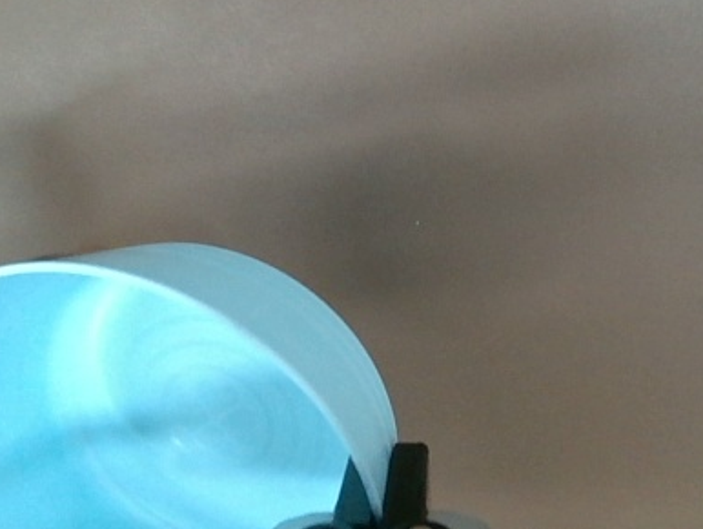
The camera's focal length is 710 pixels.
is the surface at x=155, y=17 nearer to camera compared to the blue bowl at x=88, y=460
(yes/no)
No.

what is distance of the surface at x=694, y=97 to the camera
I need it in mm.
Approx. 347 mm.

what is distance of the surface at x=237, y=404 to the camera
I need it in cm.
Approx. 19.3 cm.

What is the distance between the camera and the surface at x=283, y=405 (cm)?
Approx. 19.0 cm.

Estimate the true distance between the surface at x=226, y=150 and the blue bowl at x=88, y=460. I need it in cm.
Approx. 30.8 cm.

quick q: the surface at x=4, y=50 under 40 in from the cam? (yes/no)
Yes.

